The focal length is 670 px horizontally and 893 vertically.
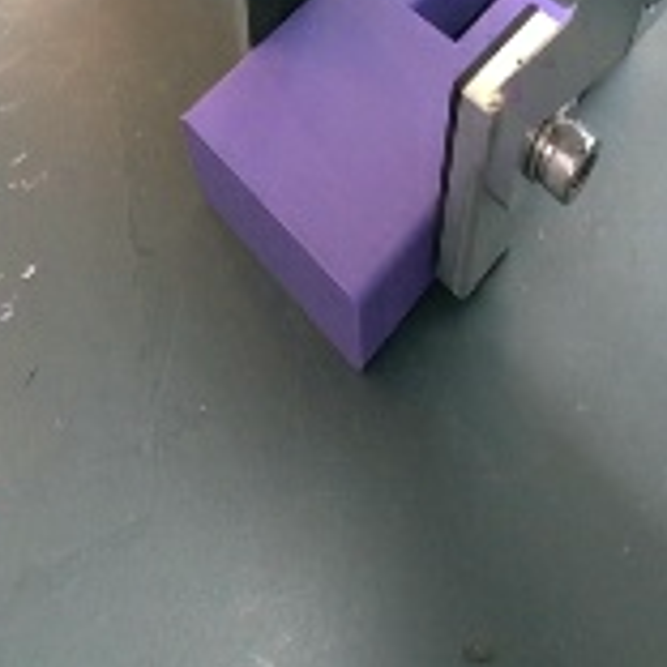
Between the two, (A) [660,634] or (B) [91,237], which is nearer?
(A) [660,634]

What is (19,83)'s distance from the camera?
0.173 meters

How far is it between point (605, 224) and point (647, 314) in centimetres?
1.8

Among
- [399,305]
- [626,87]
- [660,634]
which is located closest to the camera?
[660,634]

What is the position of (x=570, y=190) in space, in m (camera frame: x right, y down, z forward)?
(0.041, -0.018, 0.113)

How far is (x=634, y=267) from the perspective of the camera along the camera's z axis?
0.139 meters

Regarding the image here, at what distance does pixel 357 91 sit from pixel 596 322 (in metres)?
0.062

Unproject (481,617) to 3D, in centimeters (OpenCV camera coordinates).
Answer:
(2.5, 3.6, 11.4)

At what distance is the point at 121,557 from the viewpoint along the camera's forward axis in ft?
0.403

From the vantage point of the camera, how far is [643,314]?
13.4cm

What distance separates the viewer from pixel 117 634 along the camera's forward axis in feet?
0.386

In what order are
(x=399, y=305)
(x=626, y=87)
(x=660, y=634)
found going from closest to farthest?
(x=660, y=634)
(x=399, y=305)
(x=626, y=87)

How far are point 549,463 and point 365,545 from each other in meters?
0.036

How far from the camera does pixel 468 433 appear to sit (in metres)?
0.127

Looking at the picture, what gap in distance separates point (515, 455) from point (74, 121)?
12.2cm

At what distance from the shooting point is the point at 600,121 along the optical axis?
6.08 inches

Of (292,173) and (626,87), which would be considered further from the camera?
(626,87)

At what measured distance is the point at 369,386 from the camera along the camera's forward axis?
132mm

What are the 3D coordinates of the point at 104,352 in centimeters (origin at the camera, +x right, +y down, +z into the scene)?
(-4.8, 0.3, 14.0)

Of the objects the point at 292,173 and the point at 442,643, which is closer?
the point at 442,643

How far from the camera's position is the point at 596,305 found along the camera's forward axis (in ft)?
0.445

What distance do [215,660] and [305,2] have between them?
0.363 ft

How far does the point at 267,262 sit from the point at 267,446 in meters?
0.032
